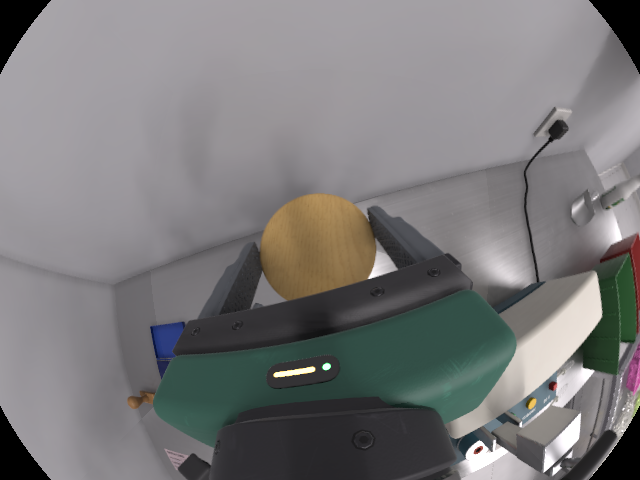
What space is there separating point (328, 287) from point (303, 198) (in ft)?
0.265

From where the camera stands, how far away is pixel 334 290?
0.245 feet

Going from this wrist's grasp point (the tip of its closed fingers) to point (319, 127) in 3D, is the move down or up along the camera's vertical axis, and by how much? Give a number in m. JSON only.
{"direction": "up", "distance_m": 0.103}

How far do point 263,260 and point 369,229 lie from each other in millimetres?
93

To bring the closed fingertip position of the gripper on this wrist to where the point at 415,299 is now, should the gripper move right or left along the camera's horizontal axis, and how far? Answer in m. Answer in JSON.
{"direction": "right", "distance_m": 0.034}

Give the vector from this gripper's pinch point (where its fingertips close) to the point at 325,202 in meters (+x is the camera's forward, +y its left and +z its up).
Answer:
(0.001, -0.010, 0.030)

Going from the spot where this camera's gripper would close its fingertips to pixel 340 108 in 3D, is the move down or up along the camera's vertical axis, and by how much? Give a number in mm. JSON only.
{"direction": "up", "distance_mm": 114}

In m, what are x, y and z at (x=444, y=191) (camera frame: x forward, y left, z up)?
(0.340, -0.224, 0.087)

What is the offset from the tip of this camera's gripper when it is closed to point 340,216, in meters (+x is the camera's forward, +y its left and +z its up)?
(-0.004, -0.023, 0.017)

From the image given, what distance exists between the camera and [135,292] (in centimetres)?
38.1

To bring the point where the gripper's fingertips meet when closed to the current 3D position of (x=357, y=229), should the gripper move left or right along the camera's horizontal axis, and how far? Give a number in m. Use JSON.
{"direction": "right", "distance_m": 0.036}

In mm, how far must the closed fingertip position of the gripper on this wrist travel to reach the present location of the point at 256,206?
143

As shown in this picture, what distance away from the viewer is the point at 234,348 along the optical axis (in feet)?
0.200

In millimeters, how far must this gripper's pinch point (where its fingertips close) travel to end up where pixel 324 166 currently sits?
105

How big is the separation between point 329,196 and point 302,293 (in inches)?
3.38

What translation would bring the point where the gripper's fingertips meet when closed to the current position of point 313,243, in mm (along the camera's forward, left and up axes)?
(-7, 0, -5)

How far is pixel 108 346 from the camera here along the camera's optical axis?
0.320 m

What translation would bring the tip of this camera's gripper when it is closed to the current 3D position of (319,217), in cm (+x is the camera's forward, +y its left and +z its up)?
(-0.2, -0.5, 1.7)

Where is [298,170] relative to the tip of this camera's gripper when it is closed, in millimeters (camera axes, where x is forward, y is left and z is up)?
(57, 19, 78)

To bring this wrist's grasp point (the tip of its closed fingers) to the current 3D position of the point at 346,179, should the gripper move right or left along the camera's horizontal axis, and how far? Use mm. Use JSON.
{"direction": "right", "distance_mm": 42}
